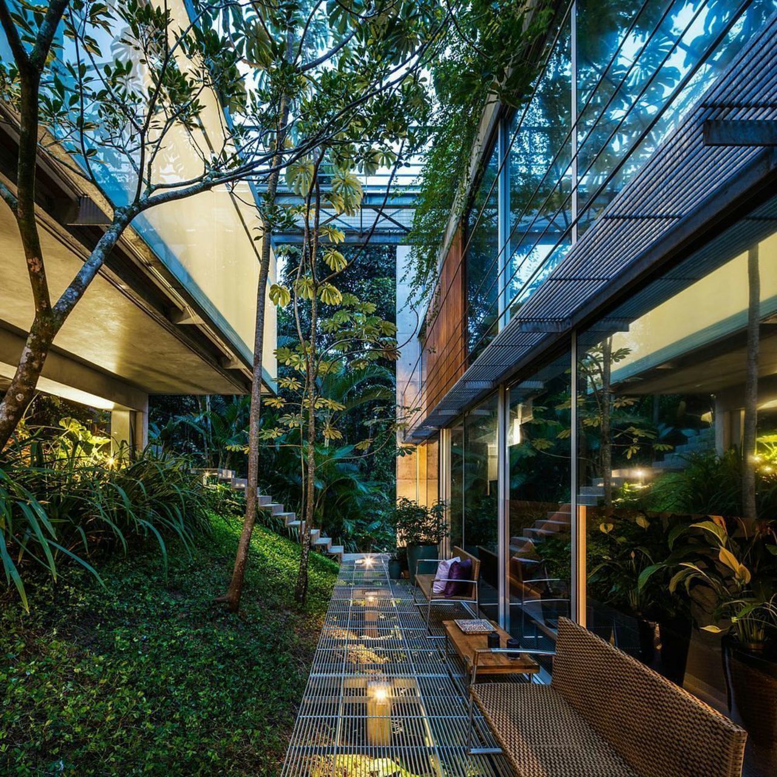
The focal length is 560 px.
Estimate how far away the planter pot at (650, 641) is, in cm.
277.7
